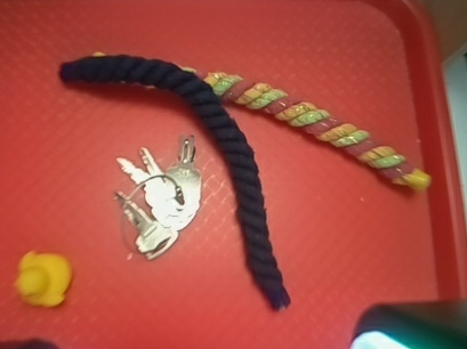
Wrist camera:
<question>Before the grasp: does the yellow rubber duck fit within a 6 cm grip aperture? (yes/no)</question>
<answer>yes</answer>
